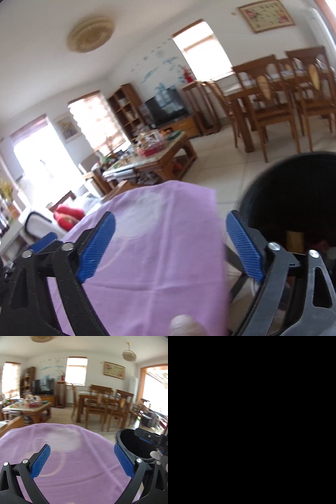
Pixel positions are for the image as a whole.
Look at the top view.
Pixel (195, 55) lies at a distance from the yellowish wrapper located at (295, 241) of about 12.2 ft.
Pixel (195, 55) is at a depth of 9.3 ft.
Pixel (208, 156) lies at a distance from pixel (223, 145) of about 1.1 ft.
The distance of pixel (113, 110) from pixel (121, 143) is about 3.3 ft.
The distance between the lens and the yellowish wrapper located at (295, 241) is 0.9 ft.
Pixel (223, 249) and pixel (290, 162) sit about 0.7 ft from each other.
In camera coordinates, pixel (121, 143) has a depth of 14.6 ft.
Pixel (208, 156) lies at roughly 7.6 ft from the camera.
